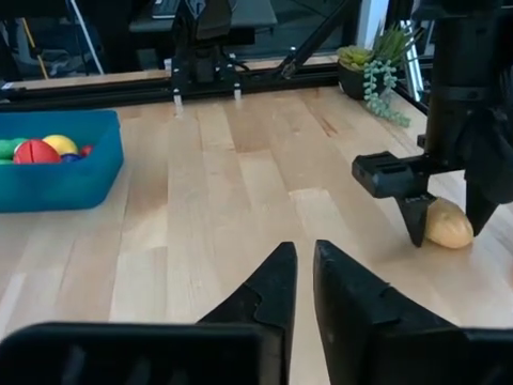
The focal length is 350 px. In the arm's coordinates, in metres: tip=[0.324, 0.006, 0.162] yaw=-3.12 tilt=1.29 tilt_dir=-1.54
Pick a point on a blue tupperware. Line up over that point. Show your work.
Blue tupperware: pixel (60, 186)
Going straight down, the gripper lands: below the picture
Offset right in the picture ≈ -0.241 m
Offset up in the picture ≈ 0.222 m
Picture right, in the arm's axes = (cos(yaw), sin(yaw)) = (cos(-3.12), sin(-3.12)) = (-1.000, -0.022)
Picture up, in the arm's axes = (-sin(yaw), cos(yaw)) = (0.022, -1.000)
Move = offset right × picture right + offset up × picture up = -0.241 × (-1.000, -0.022) + 0.222 × (0.022, -1.000) = (0.246, -0.217) m
New position = tip + move = (0.324, 0.006) + (0.246, -0.217) = (0.570, -0.211) m
Distance to move = √(0.246² + (-0.217)²) = 0.328 m
Lined up to begin with (within 0.02 m)? 0.328 ≥ 0.02, so no
